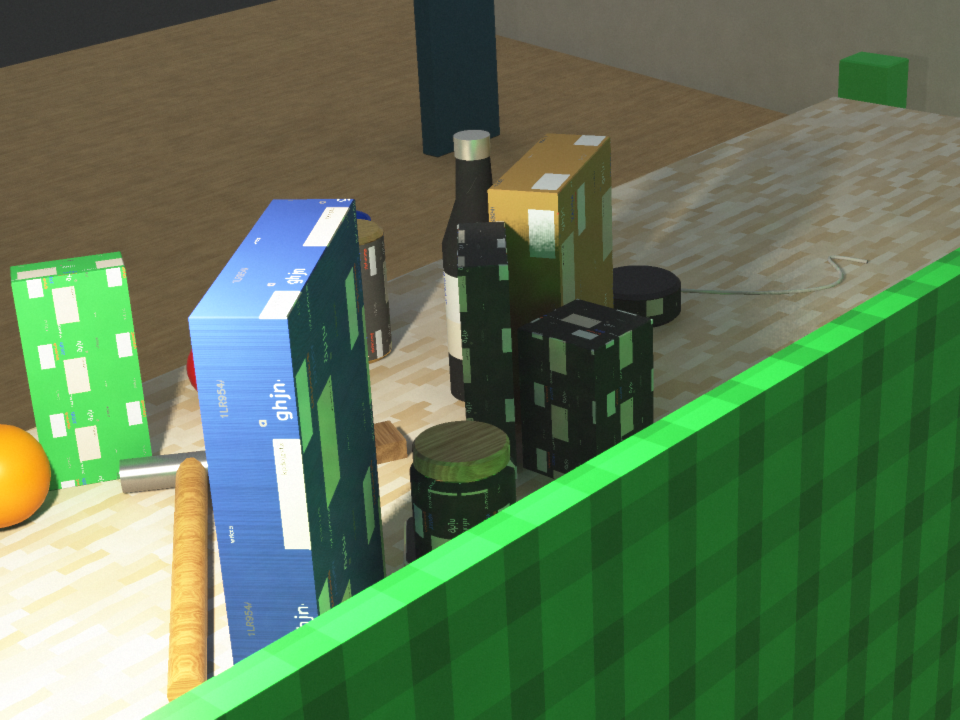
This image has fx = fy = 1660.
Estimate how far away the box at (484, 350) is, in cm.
125.3
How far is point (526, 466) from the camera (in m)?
1.320
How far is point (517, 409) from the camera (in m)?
1.390
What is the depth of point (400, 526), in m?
1.248
